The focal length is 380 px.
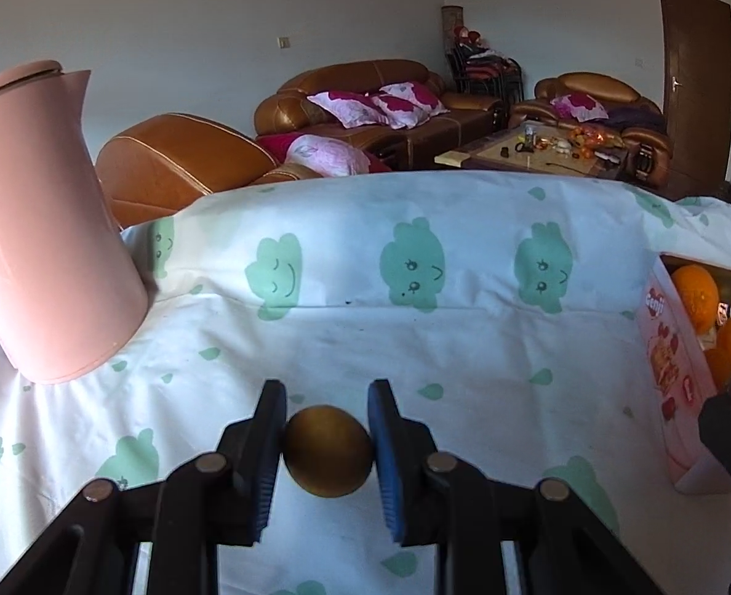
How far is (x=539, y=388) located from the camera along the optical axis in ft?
0.603

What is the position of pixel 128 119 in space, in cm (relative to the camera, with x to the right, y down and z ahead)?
(-132.6, -103.6, 166.5)

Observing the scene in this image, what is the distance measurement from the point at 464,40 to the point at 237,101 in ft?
8.844

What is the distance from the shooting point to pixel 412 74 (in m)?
2.977

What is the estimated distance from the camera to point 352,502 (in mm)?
143

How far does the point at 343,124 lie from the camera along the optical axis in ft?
6.995

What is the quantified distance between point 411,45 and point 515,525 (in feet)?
13.636

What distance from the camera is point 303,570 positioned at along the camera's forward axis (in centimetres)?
11.7

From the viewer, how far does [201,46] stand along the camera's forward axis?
71.47 inches

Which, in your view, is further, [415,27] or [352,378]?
[415,27]

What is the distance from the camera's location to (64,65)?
1.223 metres

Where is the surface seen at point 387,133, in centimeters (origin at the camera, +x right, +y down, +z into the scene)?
(14.7, -94.4, 204.1)

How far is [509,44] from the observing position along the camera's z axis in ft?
10.932

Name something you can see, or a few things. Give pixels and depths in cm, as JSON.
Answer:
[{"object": "small round brown-yellow fruit", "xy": [328, 451], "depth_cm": 9.6}, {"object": "pink kettle", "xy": [22, 226], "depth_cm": 15.4}, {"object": "coffee table", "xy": [531, 149], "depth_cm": 163.8}, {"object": "cloth-covered table", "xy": [397, 343], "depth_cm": 22.2}]

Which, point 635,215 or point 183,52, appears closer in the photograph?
point 635,215

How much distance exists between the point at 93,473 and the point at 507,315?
0.263 metres

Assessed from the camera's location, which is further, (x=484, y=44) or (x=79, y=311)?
(x=484, y=44)

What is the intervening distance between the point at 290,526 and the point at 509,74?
428.7 centimetres
